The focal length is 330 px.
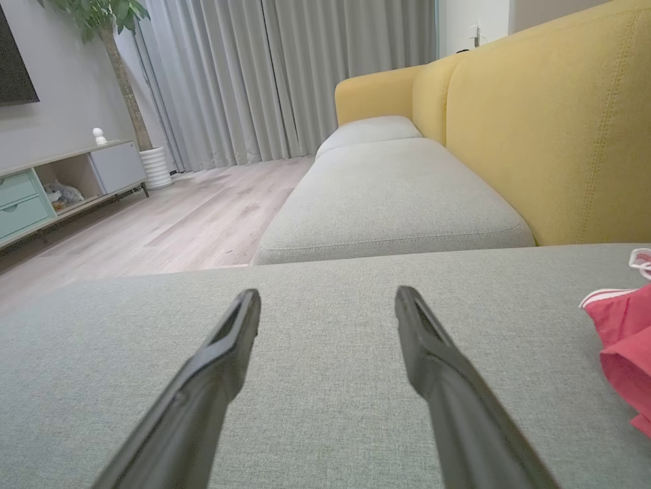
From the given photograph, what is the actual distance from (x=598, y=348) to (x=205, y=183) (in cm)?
331.9

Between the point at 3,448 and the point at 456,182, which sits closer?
the point at 3,448

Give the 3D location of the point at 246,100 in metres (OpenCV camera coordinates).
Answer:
(-0.831, -1.511, 3.626)

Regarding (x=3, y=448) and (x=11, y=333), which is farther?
(x=11, y=333)

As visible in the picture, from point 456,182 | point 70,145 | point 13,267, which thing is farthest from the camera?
point 70,145

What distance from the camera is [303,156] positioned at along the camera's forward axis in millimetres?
3785

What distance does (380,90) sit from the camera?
2724mm

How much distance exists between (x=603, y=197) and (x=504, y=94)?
41.1 centimetres

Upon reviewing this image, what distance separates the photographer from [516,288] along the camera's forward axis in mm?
356

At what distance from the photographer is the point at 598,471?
181mm

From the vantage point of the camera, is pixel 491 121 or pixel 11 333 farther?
pixel 491 121

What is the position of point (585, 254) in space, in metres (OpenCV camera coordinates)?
(0.328, 0.012, 0.416)

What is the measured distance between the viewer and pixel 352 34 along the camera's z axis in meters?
3.301

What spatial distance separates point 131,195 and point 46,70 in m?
1.109

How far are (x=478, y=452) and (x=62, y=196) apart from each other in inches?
117.28

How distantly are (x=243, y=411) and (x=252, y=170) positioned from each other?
339.5cm

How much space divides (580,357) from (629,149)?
390mm

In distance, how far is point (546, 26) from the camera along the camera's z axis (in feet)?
2.279

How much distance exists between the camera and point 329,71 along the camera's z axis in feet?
11.307

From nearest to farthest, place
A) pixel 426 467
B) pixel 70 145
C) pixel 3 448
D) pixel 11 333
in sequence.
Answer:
pixel 426 467, pixel 3 448, pixel 11 333, pixel 70 145

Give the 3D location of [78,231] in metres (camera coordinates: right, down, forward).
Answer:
(-1.739, -0.094, 2.321)

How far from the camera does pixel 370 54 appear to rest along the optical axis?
3352 mm

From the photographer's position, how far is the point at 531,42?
0.719 meters
